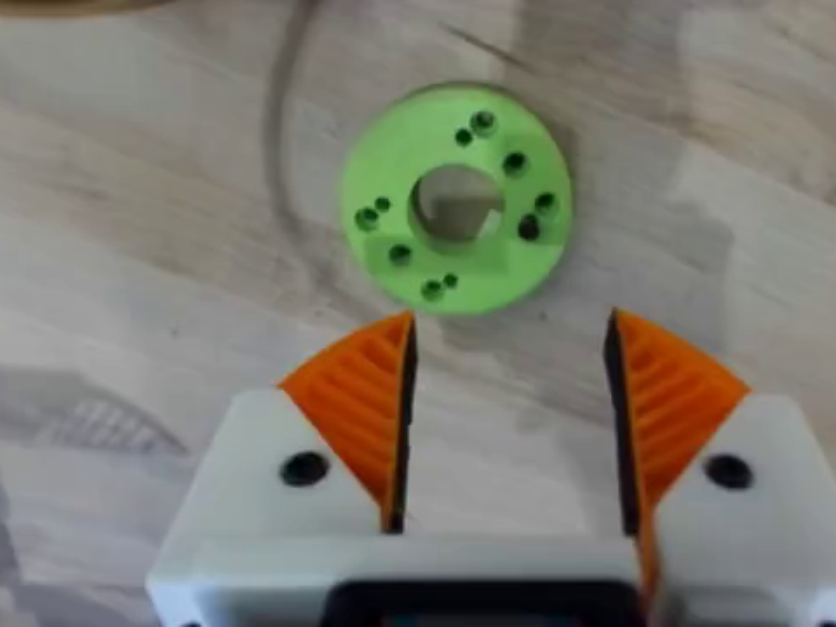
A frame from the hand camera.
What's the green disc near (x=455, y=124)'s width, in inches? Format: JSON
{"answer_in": 3.4}
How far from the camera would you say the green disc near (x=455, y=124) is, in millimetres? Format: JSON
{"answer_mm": 228}
